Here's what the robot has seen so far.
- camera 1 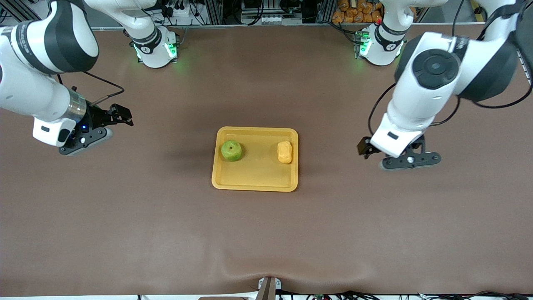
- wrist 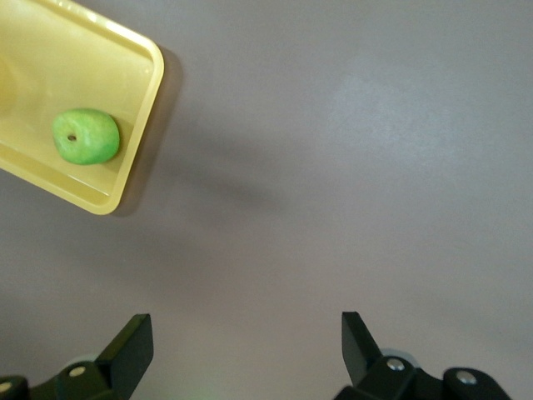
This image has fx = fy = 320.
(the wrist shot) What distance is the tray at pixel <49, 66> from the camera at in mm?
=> 465
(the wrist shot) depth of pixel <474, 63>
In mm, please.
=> 393
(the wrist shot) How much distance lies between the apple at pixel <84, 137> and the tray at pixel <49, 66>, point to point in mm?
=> 153
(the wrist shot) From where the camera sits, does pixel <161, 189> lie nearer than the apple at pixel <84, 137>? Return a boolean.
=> false
